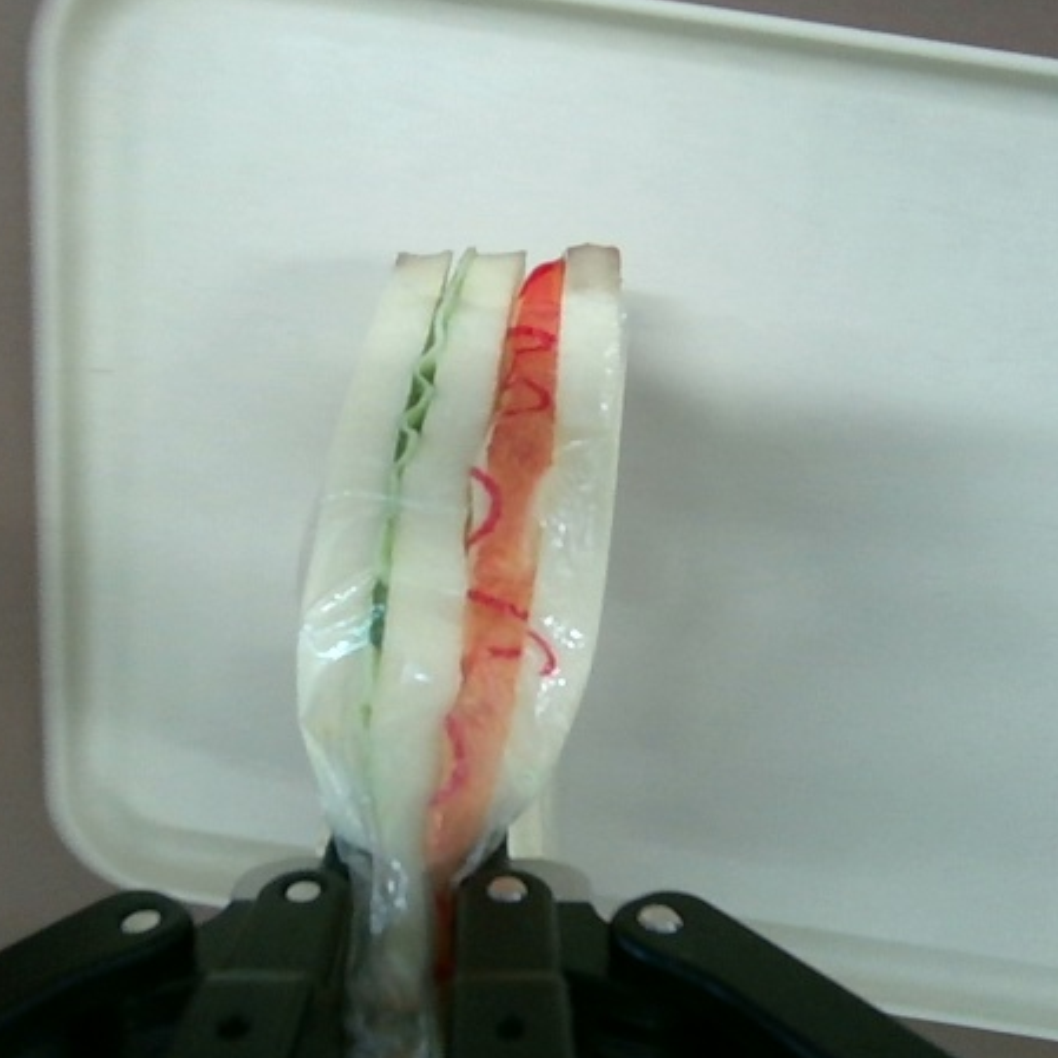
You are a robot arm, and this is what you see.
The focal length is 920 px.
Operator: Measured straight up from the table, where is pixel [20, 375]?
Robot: 0.0 cm
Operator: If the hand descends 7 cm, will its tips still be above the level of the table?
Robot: yes
